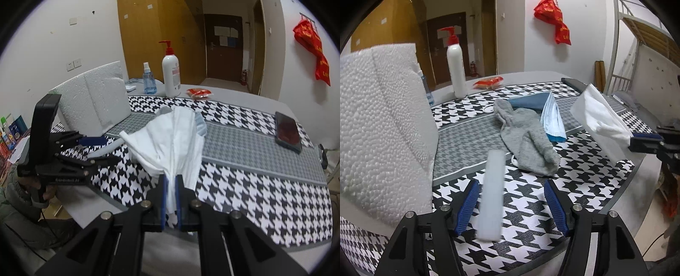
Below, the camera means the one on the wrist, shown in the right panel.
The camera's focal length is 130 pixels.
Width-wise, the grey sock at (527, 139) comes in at 6 cm.
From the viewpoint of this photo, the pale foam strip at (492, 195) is 13 cm away.
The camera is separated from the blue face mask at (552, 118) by 20 cm.
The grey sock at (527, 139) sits 17 cm from the camera.
